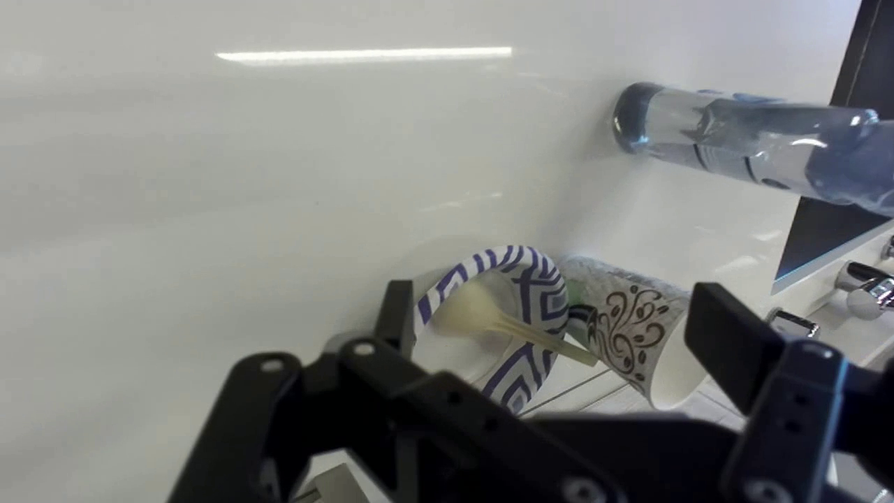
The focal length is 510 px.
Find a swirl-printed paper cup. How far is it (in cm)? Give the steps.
Pixel: (628, 308)
Edge pixels: (567, 259), (703, 378)
Apparent size = √((703 - 567)² + (378 - 259)²) = 181 px
Real size ≈ 12.5 cm
Distance from the camera = focal length × real size / apparent size = 510 × 12.5 / 181 = 35.2 cm
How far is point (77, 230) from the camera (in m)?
0.215
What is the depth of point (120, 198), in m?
0.219
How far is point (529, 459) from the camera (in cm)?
7.4
